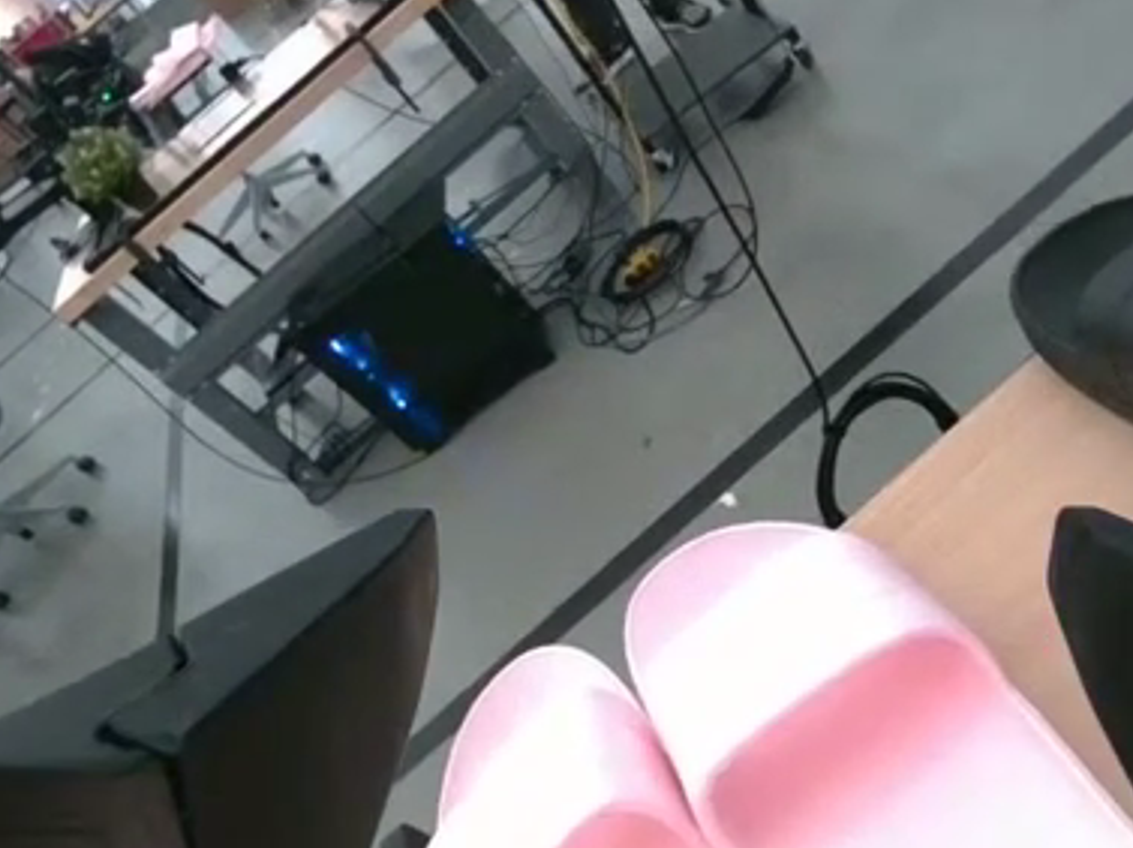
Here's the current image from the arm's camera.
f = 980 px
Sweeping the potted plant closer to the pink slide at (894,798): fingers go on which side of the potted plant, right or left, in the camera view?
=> left
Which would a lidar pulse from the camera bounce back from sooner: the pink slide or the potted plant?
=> the pink slide
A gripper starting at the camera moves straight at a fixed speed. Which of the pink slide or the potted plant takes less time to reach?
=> the pink slide
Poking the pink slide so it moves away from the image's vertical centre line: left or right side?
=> left
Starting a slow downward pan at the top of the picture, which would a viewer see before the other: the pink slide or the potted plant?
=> the potted plant
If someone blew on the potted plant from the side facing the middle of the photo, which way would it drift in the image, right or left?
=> left
